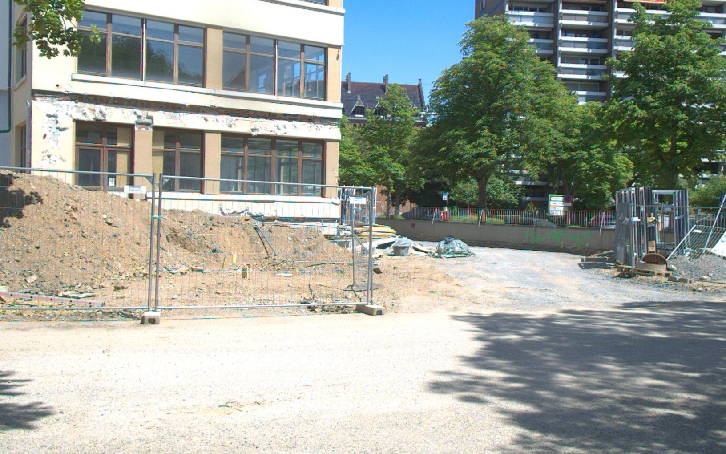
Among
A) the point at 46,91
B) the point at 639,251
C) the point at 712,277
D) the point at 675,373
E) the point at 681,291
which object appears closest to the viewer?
the point at 675,373

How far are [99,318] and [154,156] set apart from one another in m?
20.3

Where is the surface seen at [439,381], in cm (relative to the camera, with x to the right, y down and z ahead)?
(74, 143, 699)

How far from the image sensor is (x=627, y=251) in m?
23.6

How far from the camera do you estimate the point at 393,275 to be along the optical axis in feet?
61.3

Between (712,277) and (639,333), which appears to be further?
(712,277)

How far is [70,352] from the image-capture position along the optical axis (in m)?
8.09

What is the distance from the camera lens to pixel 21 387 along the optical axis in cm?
640

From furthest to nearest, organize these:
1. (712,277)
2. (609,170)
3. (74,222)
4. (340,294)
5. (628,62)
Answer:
1. (609,170)
2. (628,62)
3. (712,277)
4. (74,222)
5. (340,294)

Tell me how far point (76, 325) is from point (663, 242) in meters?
23.7

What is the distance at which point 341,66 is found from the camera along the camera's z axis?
111ft

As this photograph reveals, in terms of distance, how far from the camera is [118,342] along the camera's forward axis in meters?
8.72

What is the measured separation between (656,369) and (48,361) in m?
6.39

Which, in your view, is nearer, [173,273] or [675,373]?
[675,373]

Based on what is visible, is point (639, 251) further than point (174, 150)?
No

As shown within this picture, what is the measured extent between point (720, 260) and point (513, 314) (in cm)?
1214

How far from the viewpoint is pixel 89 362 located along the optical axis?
7.55 m

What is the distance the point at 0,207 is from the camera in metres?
14.8

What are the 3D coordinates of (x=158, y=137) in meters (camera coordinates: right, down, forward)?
(-8.42, -3.51, 29.56)

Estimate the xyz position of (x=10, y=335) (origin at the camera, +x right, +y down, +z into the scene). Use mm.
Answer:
(-4313, 1265, 8844)

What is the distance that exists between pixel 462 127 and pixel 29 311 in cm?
3908

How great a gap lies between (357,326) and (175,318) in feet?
8.80

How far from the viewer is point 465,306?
42.2 feet
